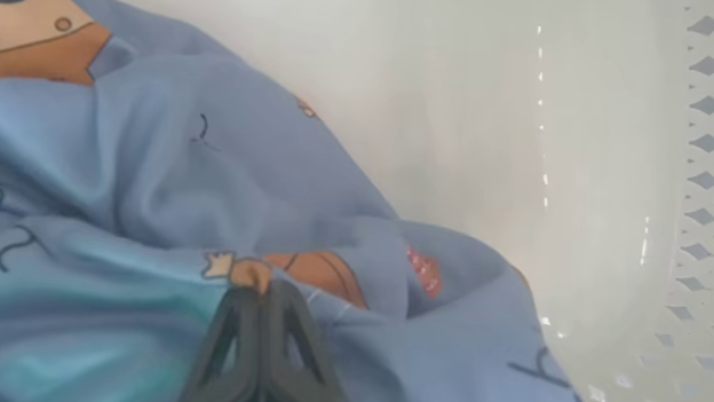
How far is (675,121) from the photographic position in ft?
0.61

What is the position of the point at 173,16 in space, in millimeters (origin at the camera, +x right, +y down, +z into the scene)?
(-48, -49, 143)

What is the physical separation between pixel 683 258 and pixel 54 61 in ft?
0.64

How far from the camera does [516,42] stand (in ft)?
0.56

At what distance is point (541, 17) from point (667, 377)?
11.8 cm

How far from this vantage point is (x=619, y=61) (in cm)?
17.9

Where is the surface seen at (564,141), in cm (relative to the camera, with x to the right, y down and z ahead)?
(6.3, -1.8, 18.2)

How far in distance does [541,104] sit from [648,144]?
38 mm

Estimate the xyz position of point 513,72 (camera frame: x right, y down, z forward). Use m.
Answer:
(0.046, -0.038, 0.173)

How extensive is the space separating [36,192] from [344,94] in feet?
0.29

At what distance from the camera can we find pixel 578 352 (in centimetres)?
19.8

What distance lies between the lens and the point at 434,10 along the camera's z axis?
163 mm

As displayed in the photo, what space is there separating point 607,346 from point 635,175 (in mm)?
57

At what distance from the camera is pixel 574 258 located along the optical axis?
0.634 feet

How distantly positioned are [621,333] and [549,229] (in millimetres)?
44

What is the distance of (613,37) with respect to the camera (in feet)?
0.58

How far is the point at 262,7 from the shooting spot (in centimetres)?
15.1

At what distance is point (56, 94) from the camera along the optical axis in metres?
0.10
